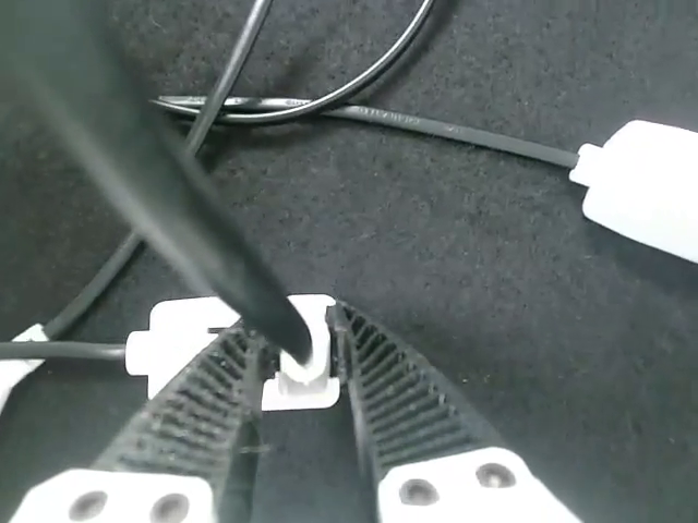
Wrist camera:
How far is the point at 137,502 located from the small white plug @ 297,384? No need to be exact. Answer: I get 0.05 m.
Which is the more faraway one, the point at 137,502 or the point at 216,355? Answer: Probably the point at 216,355.
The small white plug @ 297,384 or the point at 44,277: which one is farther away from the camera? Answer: The point at 44,277, it's more distant.
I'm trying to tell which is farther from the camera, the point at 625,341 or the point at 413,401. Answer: It's the point at 625,341.
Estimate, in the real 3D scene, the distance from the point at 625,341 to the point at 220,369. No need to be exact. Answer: Around 0.12 m.
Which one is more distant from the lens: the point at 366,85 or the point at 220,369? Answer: The point at 366,85, I'd say.
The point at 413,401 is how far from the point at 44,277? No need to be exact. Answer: Somewhere around 0.12 m.
